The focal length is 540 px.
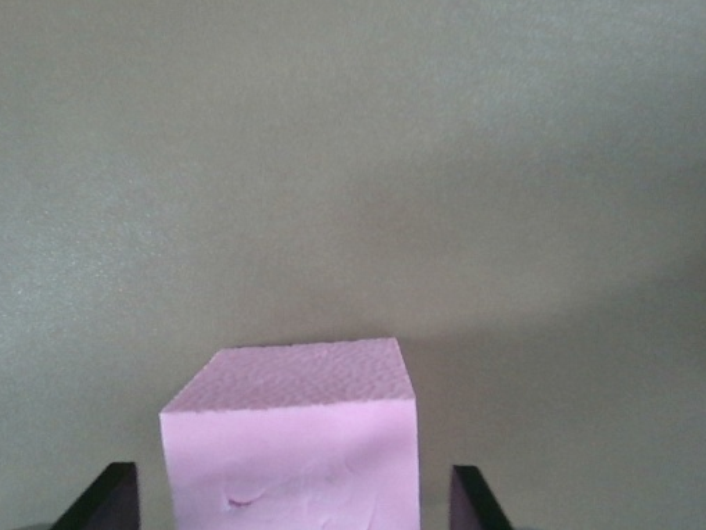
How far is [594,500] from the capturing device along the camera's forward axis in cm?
18.4

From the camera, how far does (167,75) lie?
17.1cm

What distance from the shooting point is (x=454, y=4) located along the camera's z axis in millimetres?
170

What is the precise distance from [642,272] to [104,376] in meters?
0.18

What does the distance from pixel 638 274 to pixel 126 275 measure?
0.17m

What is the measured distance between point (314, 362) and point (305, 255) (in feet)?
0.13

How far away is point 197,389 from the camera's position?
135 millimetres

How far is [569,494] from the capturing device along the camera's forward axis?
18.4 cm

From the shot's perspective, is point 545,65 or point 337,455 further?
point 545,65

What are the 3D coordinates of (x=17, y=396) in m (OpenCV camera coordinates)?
(-0.118, 0.046, 0.180)

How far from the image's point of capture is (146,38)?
170mm

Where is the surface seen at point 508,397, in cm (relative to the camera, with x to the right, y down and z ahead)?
(5.2, 4.5, 18.1)

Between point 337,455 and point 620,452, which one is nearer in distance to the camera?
point 337,455

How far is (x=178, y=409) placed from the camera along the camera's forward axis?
0.12 metres

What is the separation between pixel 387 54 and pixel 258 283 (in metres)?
0.08

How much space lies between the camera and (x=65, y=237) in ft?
0.57

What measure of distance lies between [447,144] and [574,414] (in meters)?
0.10

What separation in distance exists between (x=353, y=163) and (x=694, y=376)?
5.23 inches

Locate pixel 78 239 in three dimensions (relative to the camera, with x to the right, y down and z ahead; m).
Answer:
(-0.092, -0.009, 0.175)

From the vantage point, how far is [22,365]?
0.18 metres
